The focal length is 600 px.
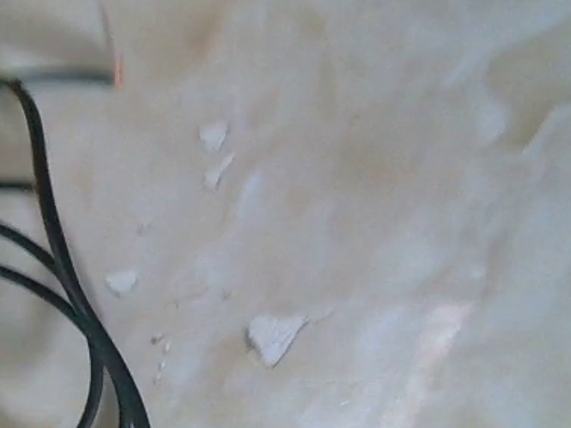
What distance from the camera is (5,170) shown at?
0.151 m

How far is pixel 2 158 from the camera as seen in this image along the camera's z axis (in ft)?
0.497

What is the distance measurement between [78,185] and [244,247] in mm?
48

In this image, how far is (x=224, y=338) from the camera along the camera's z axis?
0.155 meters

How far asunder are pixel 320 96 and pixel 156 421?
3.97 inches

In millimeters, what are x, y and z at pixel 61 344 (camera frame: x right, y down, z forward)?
(-57, 33, 145)

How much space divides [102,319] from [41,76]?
69 millimetres

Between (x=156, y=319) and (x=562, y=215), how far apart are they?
0.121 metres

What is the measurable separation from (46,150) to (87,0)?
4.6 centimetres

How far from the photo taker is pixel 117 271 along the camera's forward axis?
0.152 m

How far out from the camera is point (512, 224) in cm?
18.1

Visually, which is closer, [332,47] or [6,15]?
[6,15]

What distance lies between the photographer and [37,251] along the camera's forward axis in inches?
5.79

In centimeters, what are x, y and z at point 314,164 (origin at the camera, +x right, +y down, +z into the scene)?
(0.8, -1.4, 17.1)

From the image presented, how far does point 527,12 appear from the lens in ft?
0.649

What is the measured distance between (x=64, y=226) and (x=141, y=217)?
21 millimetres

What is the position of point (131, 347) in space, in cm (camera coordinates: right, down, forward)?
(-4.0, 3.5, 14.9)

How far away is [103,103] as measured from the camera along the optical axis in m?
0.161

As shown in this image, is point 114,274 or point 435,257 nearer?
point 114,274

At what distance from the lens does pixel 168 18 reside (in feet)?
0.561
